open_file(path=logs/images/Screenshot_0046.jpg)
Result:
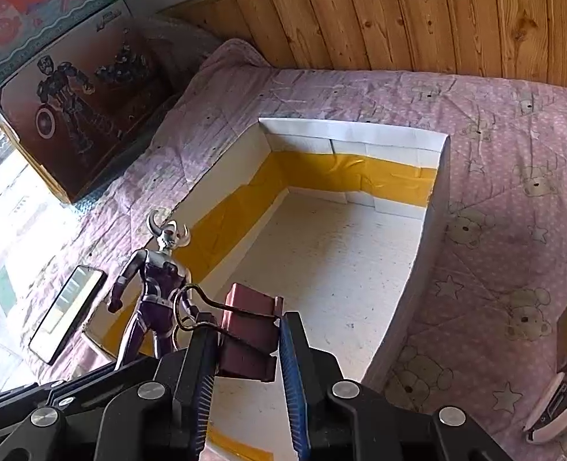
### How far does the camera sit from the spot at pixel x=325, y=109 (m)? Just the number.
0.609

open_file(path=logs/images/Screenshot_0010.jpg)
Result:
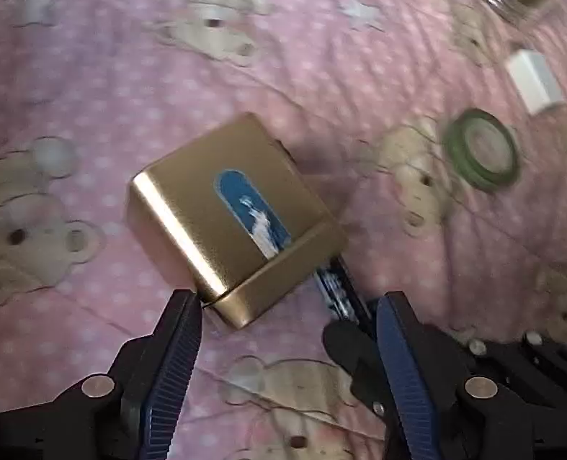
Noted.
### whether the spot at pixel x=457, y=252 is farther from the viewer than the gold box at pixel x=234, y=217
yep

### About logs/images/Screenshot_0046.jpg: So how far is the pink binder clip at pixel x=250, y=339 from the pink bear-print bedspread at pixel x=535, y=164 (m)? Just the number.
0.458

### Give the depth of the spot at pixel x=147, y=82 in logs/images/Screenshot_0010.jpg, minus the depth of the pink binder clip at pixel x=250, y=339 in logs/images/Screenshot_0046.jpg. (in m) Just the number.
0.059

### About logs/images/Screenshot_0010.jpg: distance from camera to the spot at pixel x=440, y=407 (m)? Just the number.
0.075

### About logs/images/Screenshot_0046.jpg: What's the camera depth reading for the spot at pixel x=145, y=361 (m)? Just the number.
0.141

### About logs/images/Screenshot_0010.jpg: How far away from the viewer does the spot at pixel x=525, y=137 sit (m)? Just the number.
0.252

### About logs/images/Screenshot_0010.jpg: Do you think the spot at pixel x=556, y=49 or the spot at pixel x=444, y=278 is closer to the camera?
spot at pixel x=444, y=278

